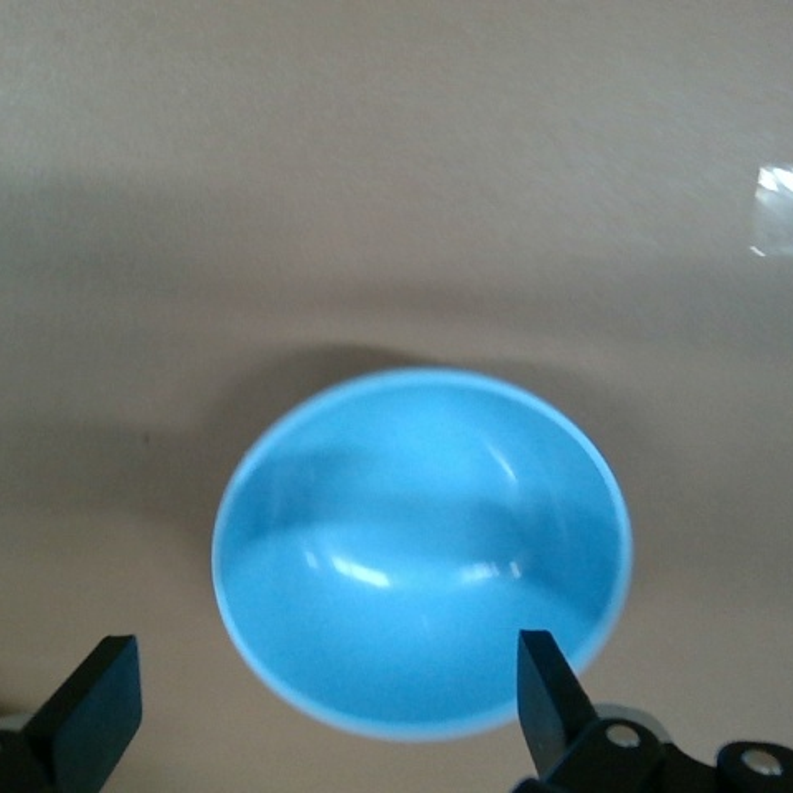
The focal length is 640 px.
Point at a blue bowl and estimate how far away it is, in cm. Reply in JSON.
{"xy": [423, 516], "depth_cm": 25.3}
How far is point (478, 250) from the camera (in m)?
0.229
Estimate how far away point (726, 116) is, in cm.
21.7
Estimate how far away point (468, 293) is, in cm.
23.4
